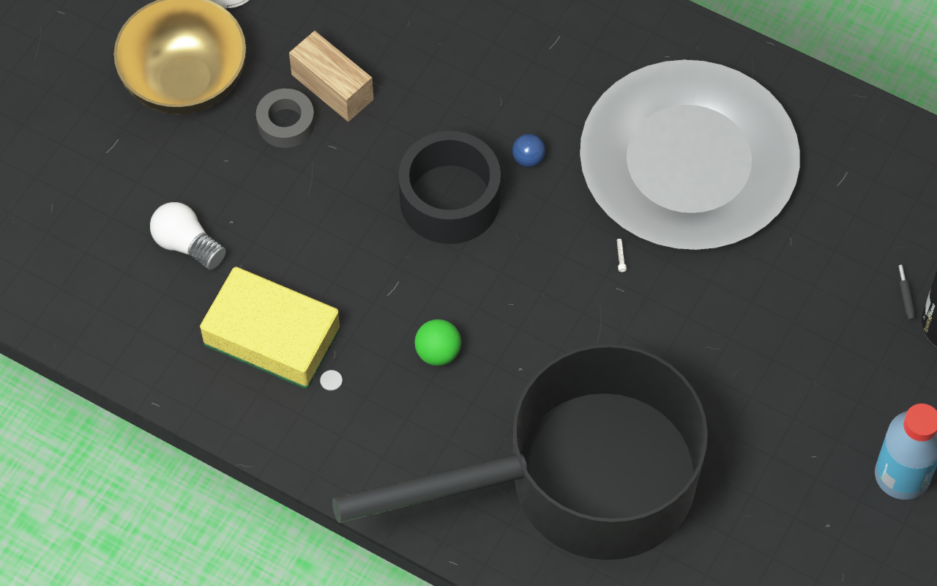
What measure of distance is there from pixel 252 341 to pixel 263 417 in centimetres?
7.1

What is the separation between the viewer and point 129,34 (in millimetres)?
2503

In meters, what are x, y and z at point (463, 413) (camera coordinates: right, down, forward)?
(-0.004, 0.110, 2.358)

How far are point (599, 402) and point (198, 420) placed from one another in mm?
368

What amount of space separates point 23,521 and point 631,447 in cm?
92.9

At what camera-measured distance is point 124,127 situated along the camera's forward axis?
2500 millimetres

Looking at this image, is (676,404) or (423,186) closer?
(676,404)

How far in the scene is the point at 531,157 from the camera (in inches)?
96.61

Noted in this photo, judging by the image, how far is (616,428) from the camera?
234.7 centimetres

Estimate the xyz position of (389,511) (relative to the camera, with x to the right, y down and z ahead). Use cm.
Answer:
(-7.1, 19.7, 231.4)

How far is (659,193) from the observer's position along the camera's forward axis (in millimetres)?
2460

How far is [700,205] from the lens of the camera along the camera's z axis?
96.59 inches

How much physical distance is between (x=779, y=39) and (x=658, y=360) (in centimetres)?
109.7

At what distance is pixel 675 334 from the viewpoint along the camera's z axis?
7.857 feet

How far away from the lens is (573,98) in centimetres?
251.4
